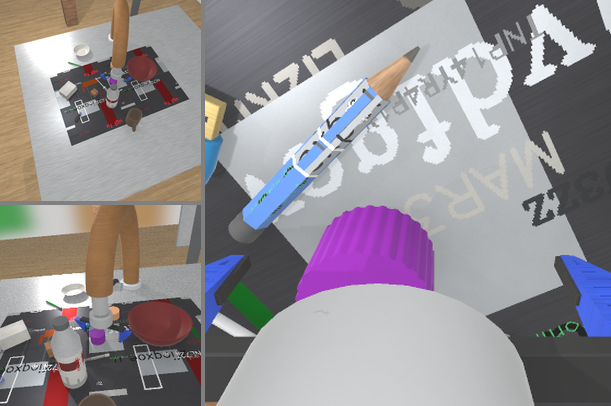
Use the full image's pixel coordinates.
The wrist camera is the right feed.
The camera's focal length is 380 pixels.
**Question:** Need depth of point (x=345, y=157) from the camera. (in millimetres) Digits only.
**Answer:** 128

**Question:** As seen in the photo, which lies farther from the camera: point (x=501, y=301) or point (x=564, y=79)?
**Answer:** point (x=501, y=301)

**Question:** The pencil near (x=320, y=149) and point (x=493, y=312): which one is nearer to the camera?
**Answer:** pencil near (x=320, y=149)

**Question:** What's the range from the camera to the cap near (x=370, y=253)? (in millimetres) Digits only.
**Answer:** 112

